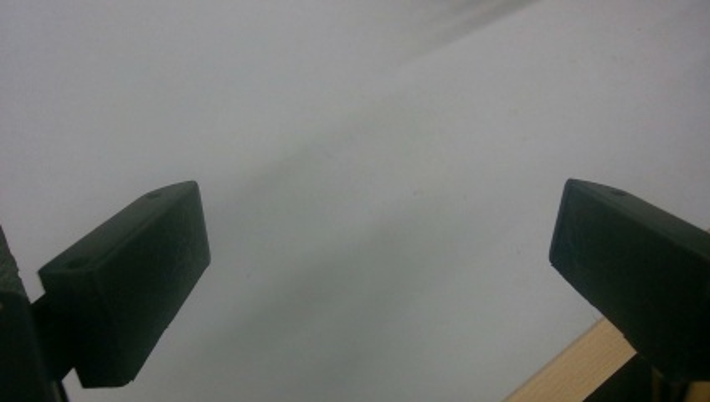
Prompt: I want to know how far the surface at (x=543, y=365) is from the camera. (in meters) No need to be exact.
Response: 0.18 m.

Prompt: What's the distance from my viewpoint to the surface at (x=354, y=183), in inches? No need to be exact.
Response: 8 in.

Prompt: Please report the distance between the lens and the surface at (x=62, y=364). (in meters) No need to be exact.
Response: 0.06 m.

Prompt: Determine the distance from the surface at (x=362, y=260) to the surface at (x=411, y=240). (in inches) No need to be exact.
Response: 1 in.

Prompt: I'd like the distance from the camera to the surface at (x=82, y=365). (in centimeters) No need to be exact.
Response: 6 cm.

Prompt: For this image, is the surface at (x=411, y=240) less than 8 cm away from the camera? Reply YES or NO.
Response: NO.

